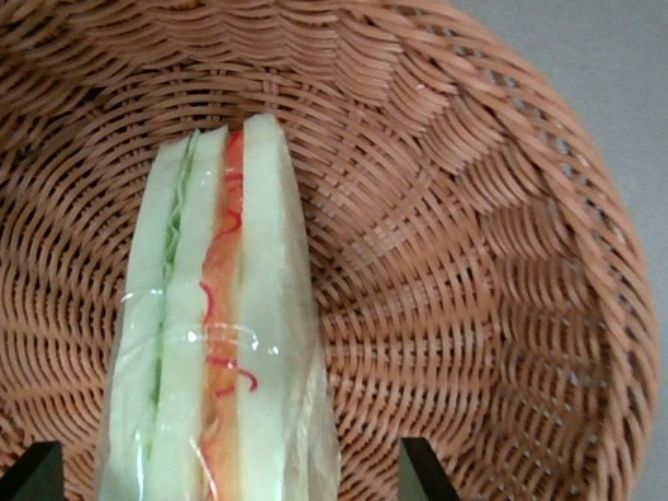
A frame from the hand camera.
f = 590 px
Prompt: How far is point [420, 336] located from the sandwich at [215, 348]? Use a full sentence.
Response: Going straight from point [420, 336] to the sandwich at [215, 348] covers 99 millimeters.

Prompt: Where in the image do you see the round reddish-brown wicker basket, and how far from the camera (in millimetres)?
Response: [489, 197], 202 millimeters

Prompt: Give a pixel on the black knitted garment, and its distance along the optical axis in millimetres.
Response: I'd need a view that shows the black knitted garment, and this one doesn't.

